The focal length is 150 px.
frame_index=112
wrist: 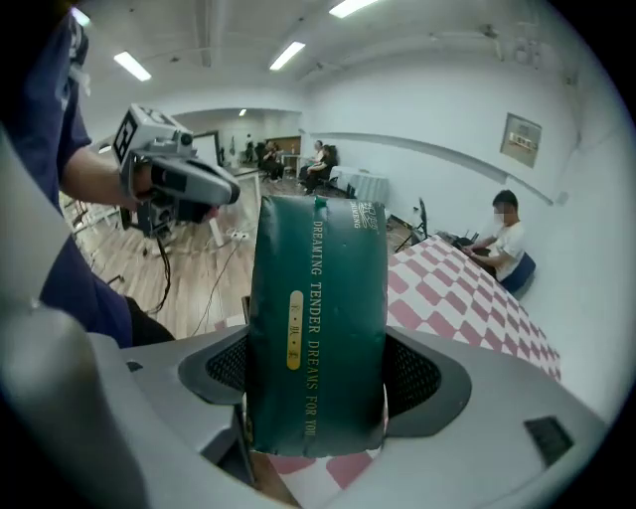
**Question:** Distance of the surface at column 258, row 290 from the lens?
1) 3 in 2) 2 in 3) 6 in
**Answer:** 1

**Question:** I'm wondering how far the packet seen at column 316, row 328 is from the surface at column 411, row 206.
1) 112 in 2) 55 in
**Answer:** 1

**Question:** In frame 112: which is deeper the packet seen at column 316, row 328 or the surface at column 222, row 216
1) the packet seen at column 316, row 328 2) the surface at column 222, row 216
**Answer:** 2

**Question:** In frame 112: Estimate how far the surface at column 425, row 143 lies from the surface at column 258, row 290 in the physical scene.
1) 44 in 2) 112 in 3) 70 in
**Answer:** 2

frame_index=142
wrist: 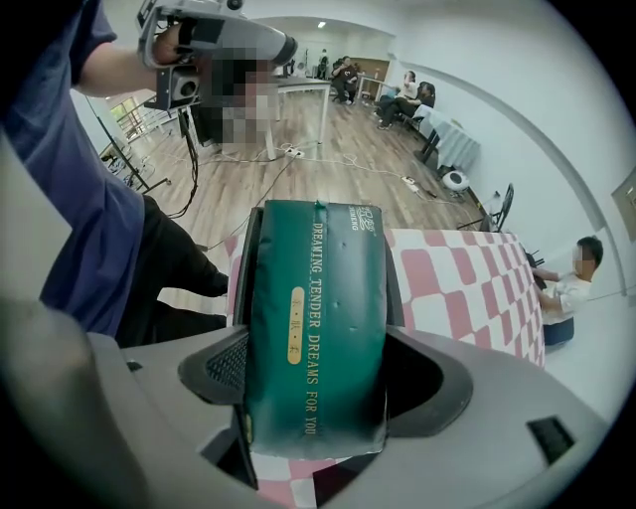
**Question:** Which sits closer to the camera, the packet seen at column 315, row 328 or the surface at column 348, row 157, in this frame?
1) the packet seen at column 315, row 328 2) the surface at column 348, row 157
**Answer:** 1

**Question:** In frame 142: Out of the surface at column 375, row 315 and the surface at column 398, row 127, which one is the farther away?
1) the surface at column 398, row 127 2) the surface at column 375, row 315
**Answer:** 1

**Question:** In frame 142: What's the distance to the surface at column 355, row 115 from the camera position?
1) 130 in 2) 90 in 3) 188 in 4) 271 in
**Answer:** 2

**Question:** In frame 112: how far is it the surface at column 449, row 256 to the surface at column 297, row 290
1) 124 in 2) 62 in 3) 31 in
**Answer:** 3

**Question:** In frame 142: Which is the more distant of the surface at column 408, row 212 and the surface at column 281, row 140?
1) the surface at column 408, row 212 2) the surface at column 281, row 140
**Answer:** 2

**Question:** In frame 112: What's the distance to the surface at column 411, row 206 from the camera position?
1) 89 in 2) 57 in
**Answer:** 1

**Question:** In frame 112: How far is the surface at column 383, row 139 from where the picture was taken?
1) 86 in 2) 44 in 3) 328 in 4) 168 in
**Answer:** 1

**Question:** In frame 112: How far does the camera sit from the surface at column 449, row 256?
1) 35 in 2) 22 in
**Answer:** 2

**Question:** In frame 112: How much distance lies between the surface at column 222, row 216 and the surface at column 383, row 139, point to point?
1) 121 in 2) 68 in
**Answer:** 1

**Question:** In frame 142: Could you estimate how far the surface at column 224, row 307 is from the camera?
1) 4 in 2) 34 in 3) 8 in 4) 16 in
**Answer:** 2

